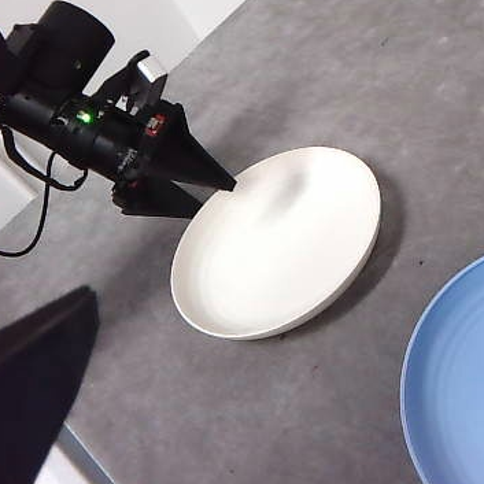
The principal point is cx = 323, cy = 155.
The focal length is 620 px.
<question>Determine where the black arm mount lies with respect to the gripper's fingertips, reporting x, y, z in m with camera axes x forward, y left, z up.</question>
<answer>(0.364, 0.157, 0.047)</answer>
